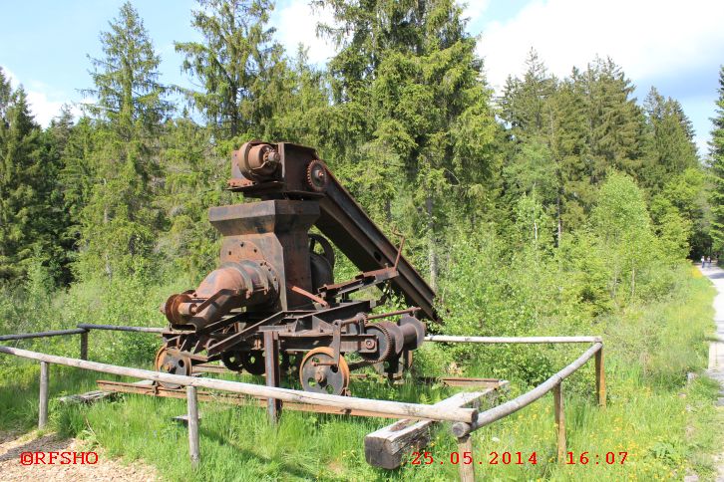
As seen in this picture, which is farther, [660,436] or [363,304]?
[363,304]

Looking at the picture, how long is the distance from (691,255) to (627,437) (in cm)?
6804

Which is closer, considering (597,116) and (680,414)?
(680,414)

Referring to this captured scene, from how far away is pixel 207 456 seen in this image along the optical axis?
425 centimetres

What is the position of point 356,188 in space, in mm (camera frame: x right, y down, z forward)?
(-178, -1703, 17781)

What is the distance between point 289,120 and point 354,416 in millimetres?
12414

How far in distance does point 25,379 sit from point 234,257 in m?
4.12

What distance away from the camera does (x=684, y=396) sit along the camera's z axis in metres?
6.70

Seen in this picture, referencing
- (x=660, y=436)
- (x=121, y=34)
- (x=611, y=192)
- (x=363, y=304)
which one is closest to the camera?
(x=660, y=436)

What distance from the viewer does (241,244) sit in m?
5.56

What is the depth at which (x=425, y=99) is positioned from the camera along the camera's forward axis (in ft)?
56.5

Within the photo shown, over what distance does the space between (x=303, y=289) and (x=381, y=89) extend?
13.1 meters

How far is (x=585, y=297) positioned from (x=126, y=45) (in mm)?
21794

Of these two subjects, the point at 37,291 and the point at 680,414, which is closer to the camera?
the point at 680,414

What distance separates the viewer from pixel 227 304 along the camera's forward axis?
499 centimetres

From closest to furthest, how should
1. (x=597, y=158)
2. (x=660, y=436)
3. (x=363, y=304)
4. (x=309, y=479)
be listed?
(x=309, y=479) → (x=660, y=436) → (x=363, y=304) → (x=597, y=158)

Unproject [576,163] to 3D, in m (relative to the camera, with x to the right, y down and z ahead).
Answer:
(15.25, -5.48, 38.78)

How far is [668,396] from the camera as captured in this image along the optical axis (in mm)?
6355

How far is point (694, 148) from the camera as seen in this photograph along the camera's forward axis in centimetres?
6112

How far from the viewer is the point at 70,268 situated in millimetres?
30719

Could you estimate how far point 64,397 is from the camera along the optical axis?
591 centimetres

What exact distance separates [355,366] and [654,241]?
2046 cm

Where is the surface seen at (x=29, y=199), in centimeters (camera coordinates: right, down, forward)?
(-1716, -214, 2820)
